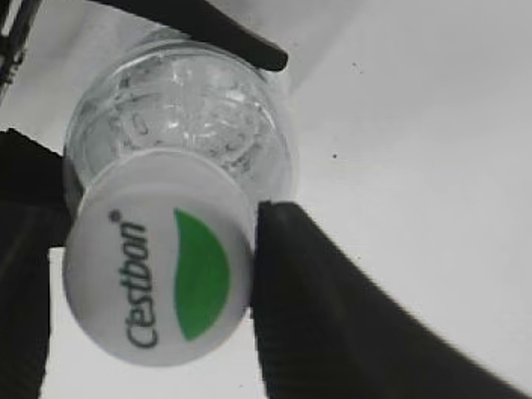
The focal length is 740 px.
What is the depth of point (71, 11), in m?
0.286
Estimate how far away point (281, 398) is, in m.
0.104
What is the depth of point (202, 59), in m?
0.177
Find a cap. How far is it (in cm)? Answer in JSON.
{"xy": [160, 279], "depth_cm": 11.3}
